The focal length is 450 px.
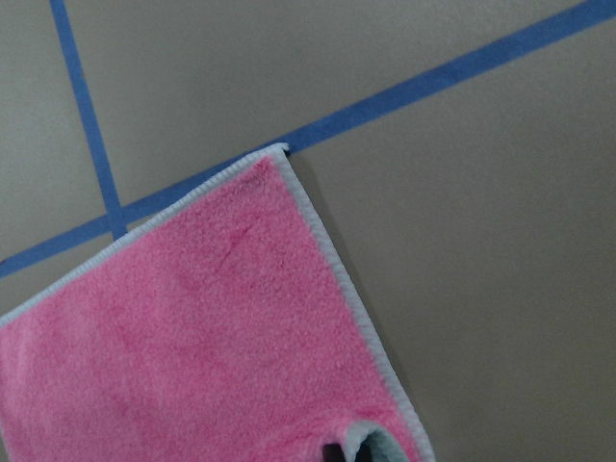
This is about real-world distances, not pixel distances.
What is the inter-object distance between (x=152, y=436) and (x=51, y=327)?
0.285 ft

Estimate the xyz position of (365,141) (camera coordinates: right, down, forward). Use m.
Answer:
(0.026, -0.040, 0.200)

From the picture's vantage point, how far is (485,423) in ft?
0.596

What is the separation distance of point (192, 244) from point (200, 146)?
0.164 ft

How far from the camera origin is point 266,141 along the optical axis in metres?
0.215

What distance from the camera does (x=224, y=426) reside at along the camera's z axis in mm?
214

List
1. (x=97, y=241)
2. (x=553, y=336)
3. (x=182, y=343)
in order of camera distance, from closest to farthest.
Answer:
(x=553, y=336) → (x=182, y=343) → (x=97, y=241)

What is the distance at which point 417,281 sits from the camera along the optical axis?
19.2cm

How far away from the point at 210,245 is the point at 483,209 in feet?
0.414

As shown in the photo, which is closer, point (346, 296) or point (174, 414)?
point (346, 296)

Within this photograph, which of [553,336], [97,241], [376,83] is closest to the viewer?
[553,336]

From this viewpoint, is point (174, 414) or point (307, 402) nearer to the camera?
point (307, 402)

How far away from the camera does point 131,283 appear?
0.772 ft

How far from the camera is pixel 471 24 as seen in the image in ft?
0.612

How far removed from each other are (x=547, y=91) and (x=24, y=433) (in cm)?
32.2

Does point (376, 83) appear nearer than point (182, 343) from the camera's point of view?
Yes

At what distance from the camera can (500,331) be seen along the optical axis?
181 millimetres

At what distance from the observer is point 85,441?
243 mm

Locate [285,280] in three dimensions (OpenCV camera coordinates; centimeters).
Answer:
(-1.0, 2.3, 20.6)

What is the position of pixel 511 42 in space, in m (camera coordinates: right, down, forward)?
(0.083, -0.076, 0.181)

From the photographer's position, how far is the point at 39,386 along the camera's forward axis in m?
0.254

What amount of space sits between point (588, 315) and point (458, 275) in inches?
1.95

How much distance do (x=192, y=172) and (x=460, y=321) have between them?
14.6cm
